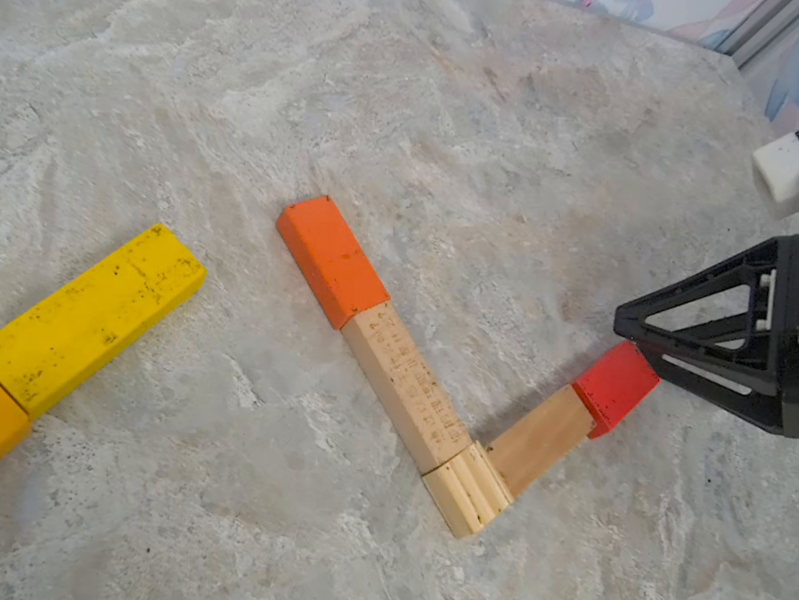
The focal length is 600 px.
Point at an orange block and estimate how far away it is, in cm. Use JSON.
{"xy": [322, 244], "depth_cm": 28.8}
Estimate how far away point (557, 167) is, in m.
0.420
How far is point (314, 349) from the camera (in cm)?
28.0
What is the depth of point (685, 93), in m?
0.549
